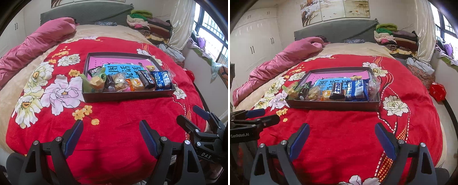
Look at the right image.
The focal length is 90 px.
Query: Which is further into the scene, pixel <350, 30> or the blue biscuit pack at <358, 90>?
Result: pixel <350, 30>
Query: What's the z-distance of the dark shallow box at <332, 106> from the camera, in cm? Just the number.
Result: 23.4
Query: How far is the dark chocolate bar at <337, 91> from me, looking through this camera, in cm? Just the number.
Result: 23.4
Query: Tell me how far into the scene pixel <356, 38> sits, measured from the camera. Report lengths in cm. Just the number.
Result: 162.6
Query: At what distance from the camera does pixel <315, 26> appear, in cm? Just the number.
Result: 158.7
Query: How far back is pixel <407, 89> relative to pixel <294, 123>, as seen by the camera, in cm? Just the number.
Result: 4.3
